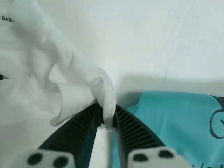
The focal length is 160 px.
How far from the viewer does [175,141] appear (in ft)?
0.503

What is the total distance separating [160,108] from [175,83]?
0.040 m

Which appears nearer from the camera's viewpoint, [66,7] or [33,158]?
[33,158]

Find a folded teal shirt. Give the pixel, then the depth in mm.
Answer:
(168, 119), 143 mm

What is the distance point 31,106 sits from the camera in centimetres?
15.8

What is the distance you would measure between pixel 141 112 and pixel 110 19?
0.294ft

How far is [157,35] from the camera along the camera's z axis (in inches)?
5.93

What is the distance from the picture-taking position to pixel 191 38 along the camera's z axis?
0.153m

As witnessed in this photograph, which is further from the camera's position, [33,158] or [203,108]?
[203,108]

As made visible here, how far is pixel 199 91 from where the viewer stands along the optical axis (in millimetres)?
168

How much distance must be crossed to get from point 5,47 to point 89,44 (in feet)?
0.238

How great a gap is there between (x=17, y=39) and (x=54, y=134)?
94 millimetres

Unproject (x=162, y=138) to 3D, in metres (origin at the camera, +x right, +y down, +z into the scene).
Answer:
(0.045, 0.053, 0.152)

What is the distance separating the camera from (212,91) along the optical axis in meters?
0.169

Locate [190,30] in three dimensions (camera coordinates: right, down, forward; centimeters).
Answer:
(7.1, -5.1, 15.0)

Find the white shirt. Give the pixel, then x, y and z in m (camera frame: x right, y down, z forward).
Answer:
(53, 80), at (-0.056, -0.003, 0.142)

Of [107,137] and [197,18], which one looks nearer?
[197,18]

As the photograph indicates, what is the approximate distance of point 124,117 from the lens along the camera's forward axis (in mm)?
114

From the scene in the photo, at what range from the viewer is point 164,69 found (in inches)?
6.32
